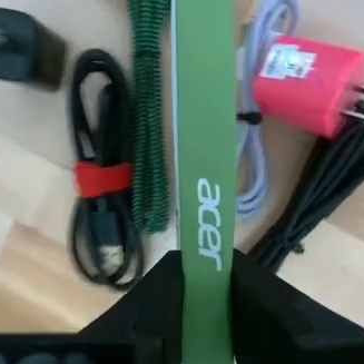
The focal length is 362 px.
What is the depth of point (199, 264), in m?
0.091
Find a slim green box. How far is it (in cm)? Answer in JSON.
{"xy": [203, 133], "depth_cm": 8.9}
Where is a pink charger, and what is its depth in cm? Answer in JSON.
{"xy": [304, 82], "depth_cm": 15.3}
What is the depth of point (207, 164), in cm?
9.0
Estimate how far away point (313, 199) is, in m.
0.180
